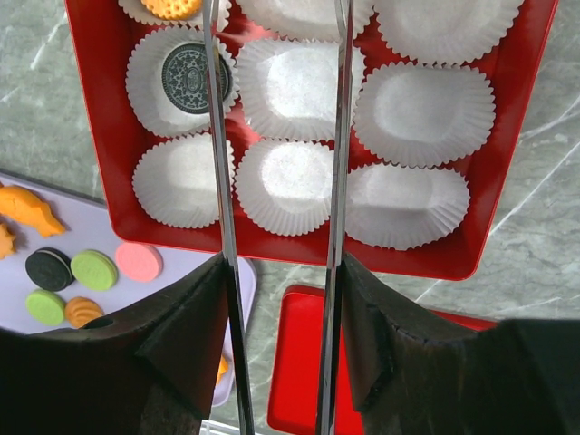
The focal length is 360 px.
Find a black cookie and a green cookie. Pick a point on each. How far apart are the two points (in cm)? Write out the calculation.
Black cookie: at (47, 266), depth: about 34.4 cm
Green cookie: at (93, 269), depth: about 34.2 cm
Offset across the image: about 4.7 cm
Depth offset = 34.4 - 34.2 = 0.2 cm
Straight-line distance = sqrt(offset across the image^2 + depth offset^2) = sqrt(4.7^2 + 0.2^2) = 4.7 cm
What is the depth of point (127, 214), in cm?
26.7
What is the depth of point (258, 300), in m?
0.337
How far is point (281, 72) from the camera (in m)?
0.235
